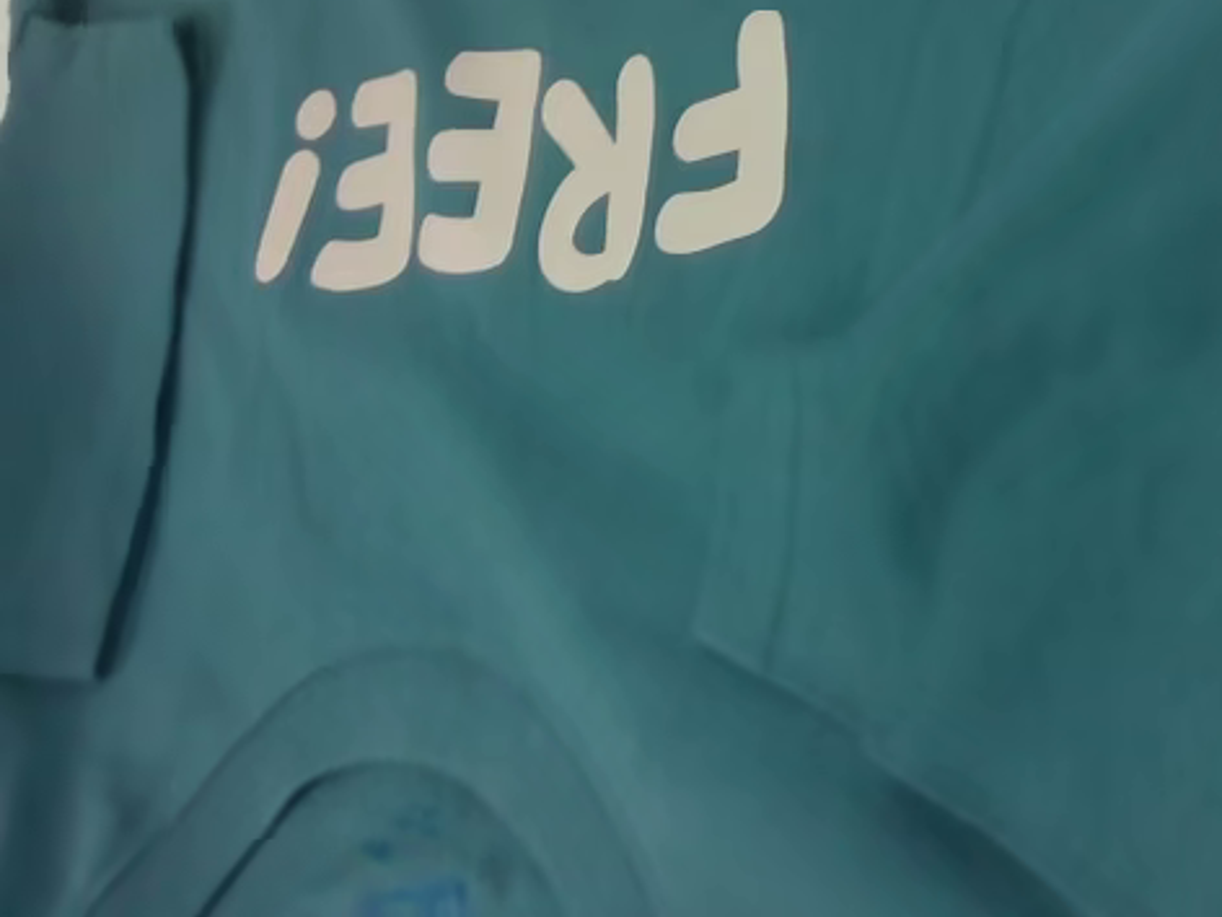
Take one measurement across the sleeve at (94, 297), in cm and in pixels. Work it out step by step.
Real size ≈ 19.5 cm
Opposite edges: (94, 27), (94, 672)
Apparent size = 672 − 27 = 645 px
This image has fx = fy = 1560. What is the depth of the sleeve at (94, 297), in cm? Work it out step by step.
Distance = focal length × real size / apparent size = 1560 × 19.5 / 645 = 47.2 cm
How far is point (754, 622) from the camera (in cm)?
28.7
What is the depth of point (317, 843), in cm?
35.9
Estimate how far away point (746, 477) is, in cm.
29.4
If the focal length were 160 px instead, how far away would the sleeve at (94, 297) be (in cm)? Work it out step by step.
Distance = focal length × real size / apparent size = 160 × 19.5 / 645 = 4.8 cm
